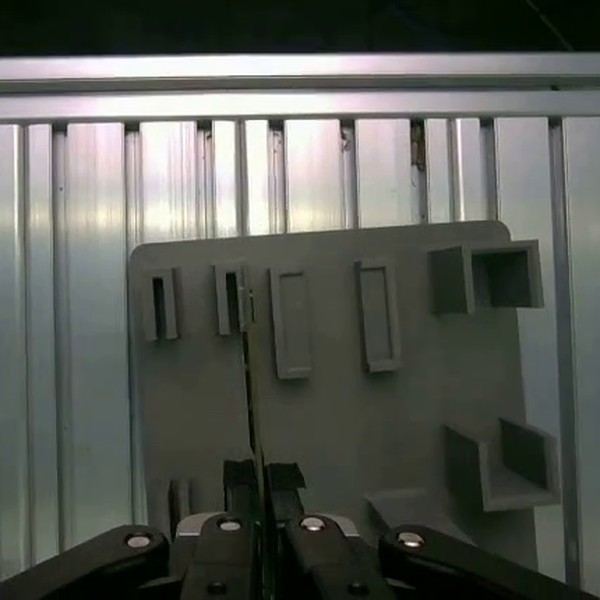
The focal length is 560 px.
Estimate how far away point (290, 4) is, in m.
1.122
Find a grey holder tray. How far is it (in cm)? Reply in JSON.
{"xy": [391, 391], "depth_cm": 29.4}
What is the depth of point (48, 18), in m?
1.116
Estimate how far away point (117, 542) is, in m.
0.102
